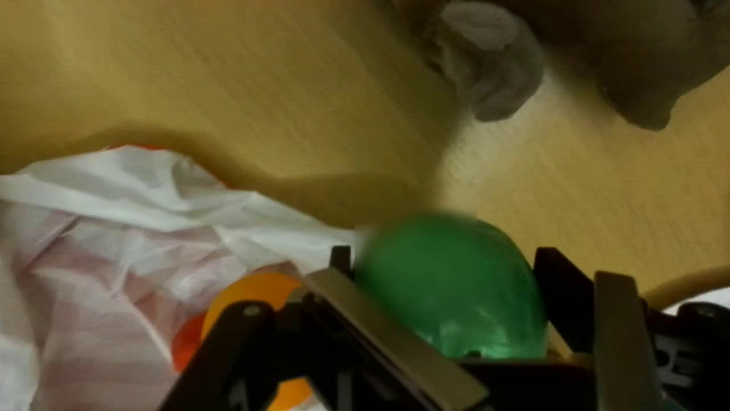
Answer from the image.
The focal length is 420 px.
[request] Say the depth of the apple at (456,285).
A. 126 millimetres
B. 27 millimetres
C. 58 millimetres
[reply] A
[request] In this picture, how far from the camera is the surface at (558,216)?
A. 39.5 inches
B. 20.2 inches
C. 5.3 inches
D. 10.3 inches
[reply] D
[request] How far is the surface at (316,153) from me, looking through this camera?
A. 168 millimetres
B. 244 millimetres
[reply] B
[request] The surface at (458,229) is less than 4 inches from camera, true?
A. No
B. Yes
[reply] A
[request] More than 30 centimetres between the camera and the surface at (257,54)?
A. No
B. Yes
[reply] A
